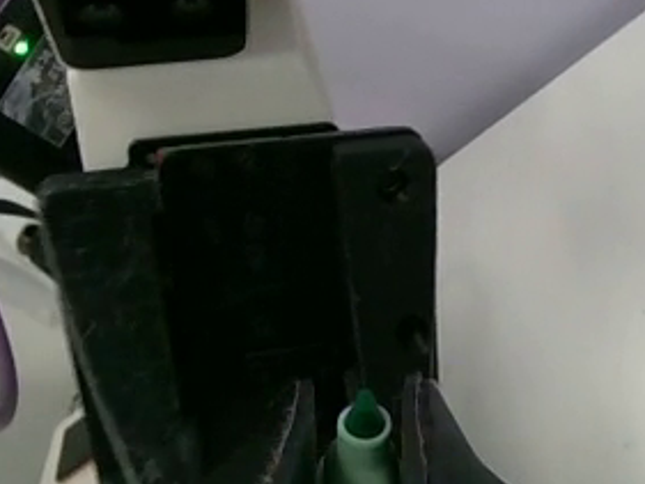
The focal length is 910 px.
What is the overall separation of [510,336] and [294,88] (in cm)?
41.2

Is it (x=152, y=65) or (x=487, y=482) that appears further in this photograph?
(x=152, y=65)

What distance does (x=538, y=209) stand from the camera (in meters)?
0.641

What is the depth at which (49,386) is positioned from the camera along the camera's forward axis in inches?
44.78

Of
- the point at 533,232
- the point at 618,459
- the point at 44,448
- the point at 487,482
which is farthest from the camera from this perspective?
the point at 44,448

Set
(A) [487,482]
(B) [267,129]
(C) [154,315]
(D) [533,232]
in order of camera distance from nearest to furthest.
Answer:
(A) [487,482] → (C) [154,315] → (B) [267,129] → (D) [533,232]

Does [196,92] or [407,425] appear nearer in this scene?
[407,425]

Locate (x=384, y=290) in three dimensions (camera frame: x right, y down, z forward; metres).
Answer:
(0.014, 0.011, 0.200)

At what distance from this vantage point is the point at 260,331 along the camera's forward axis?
0.708 ft

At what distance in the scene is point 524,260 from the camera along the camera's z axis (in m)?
0.623

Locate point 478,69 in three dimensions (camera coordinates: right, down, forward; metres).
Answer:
(0.128, -0.139, 0.736)

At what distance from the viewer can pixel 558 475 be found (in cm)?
49.6

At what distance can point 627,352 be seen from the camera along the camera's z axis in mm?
505

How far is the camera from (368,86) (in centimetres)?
75.2

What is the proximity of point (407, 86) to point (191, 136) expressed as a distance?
21.81 inches

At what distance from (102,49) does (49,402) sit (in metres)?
1.004

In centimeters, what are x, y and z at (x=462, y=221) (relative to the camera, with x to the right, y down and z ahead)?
(11.0, -1.6, 70.6)

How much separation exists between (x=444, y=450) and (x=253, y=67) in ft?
0.414

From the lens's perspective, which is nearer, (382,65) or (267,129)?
(267,129)

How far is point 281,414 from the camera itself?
12.5 centimetres

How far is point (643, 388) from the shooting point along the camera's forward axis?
483mm

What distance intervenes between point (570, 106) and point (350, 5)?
0.607 feet

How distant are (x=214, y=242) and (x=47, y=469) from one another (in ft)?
3.201
